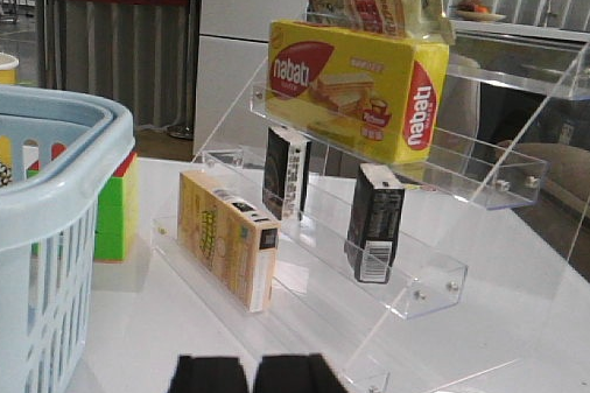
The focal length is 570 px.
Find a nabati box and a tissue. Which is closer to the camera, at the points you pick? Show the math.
Nabati box: at (355, 82), depth ≈ 47.2 cm
Tissue: at (374, 225), depth ≈ 39.5 cm
Comparison: 39.5 < 47.2
Closer to the camera: tissue
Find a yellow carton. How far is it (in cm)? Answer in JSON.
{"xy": [226, 250], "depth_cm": 51.5}
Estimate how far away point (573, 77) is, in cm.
36.5
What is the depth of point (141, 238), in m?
0.632
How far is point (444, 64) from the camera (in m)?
0.431
